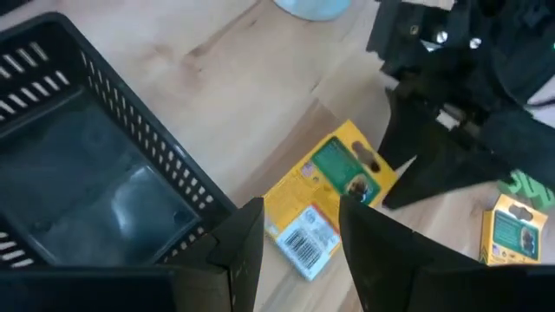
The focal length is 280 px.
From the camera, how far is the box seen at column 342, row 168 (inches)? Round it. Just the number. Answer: 9
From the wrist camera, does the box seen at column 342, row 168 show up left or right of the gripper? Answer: right
